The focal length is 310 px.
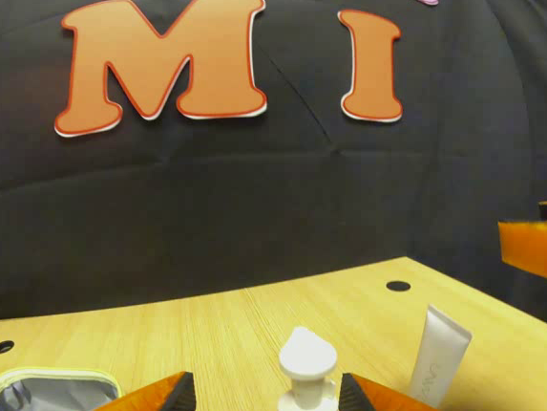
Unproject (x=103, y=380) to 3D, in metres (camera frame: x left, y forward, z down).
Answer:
(0.204, 0.262, 0.225)

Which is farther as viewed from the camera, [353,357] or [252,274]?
[252,274]

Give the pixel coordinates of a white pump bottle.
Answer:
(307, 406)

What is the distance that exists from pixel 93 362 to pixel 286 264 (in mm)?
461

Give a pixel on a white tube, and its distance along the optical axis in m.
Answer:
(439, 368), 0.210 m

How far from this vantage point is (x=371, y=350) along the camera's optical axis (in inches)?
15.50

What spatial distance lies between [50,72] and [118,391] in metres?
0.592

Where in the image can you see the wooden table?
(221, 325)

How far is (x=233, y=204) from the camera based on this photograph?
1.961 ft

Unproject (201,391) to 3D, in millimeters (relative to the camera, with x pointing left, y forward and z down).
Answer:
(96, 324, 274)

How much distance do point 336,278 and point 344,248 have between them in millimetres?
87

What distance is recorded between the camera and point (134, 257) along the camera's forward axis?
53.7 cm

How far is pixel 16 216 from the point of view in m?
0.434

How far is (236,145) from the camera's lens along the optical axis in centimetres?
57.5

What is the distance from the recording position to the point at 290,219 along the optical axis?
64.7cm

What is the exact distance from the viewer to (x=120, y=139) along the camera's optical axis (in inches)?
19.17

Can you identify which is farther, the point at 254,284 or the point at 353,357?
the point at 254,284

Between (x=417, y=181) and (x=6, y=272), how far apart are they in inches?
40.74

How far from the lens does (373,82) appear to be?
2.100 feet

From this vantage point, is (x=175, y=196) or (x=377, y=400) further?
(x=175, y=196)
